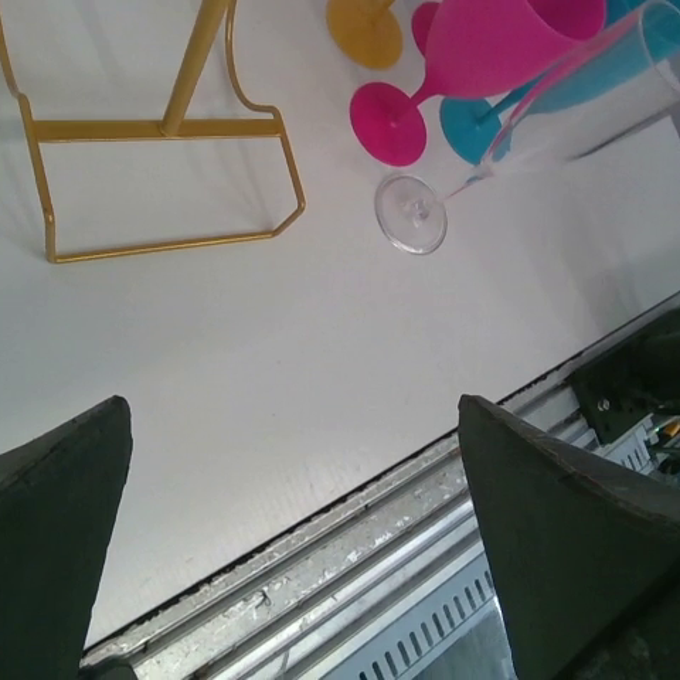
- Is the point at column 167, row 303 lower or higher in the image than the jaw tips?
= higher
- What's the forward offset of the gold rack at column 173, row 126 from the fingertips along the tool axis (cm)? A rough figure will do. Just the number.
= 21
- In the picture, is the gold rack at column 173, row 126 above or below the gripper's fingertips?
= above
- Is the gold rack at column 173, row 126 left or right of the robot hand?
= left
